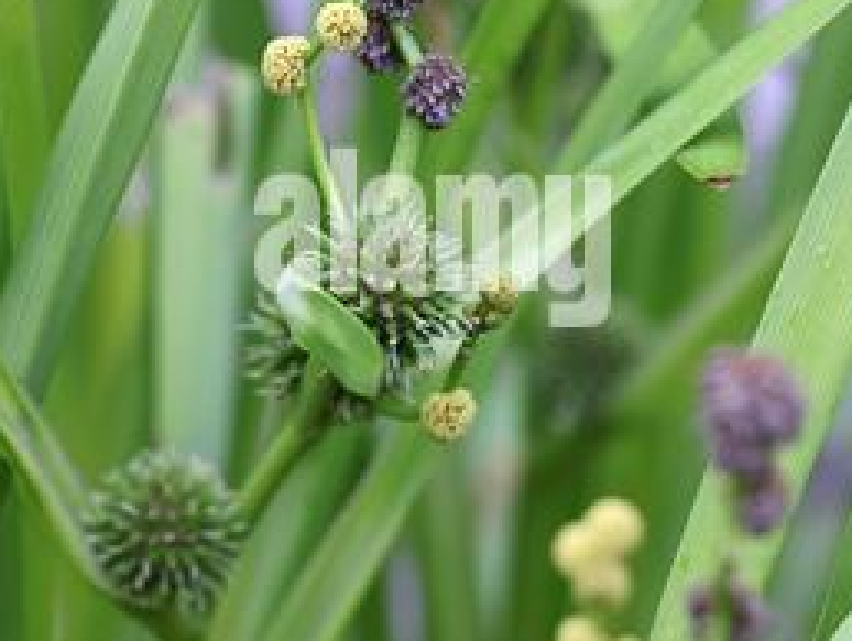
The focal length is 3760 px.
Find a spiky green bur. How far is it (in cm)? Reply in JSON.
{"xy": [378, 295], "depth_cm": 39.7}
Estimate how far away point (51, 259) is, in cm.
42.0
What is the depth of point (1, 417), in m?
0.411
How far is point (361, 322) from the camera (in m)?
0.391
